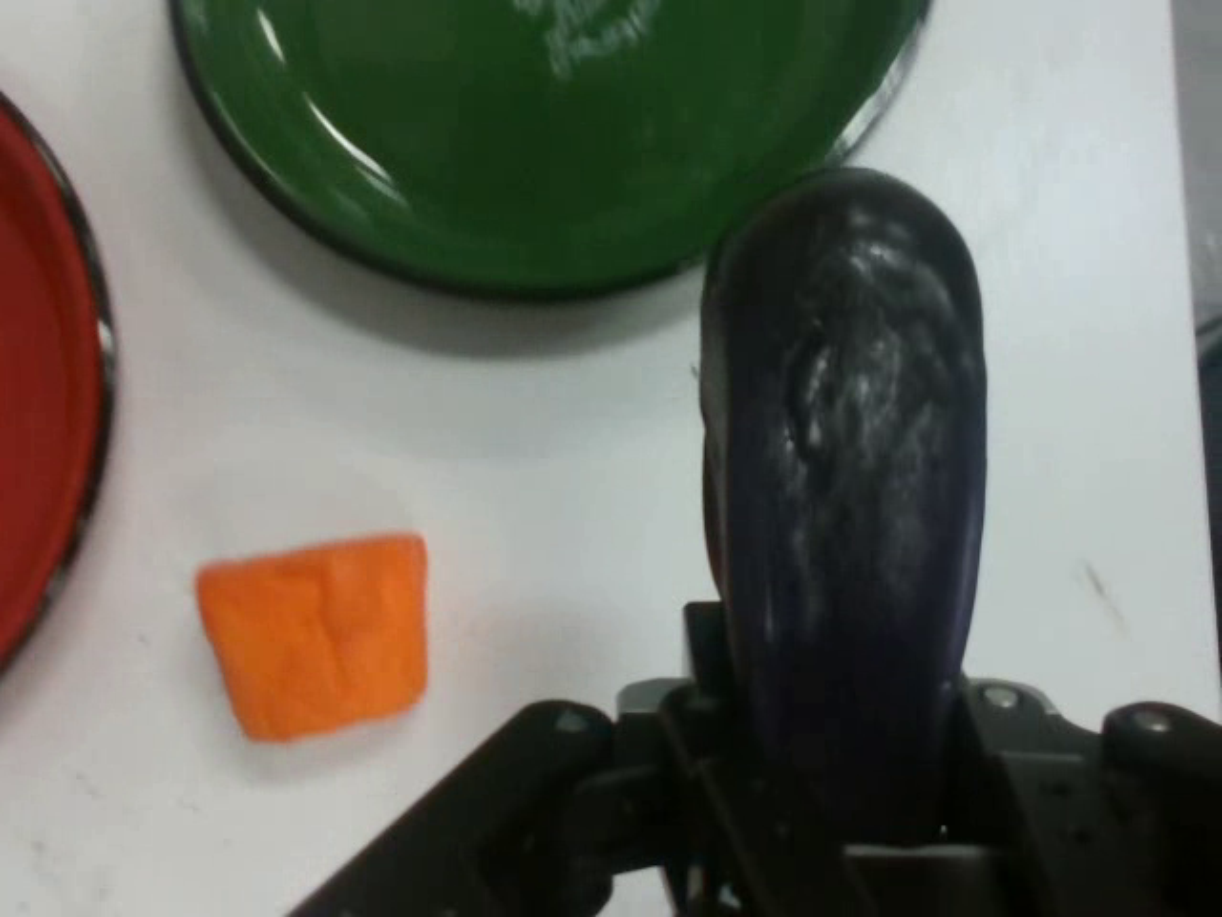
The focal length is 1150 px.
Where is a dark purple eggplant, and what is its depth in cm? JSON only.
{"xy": [842, 362], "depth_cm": 13.0}
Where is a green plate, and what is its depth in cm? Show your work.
Location: (527, 148)
Opposite edges: (228, 148), (846, 148)
Size in pixels = 846 - 228 = 618 px
Physical size ≈ 16.9 cm
Depth = focal length · physical size / size in pixels = 1150 · 16.9 / 618 = 31.4 cm
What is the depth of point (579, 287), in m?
0.31
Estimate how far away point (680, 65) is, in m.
0.33
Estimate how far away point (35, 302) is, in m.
0.34
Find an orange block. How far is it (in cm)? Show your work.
Location: (316, 629)
Opposite edges: (219, 657), (424, 623)
Size in pixels = √((424 - 219)² + (657 - 623)²) = 208 px
Physical size ≈ 5.3 cm
Depth = focal length · physical size / size in pixels = 1150 · 5.3 / 208 = 29.3 cm
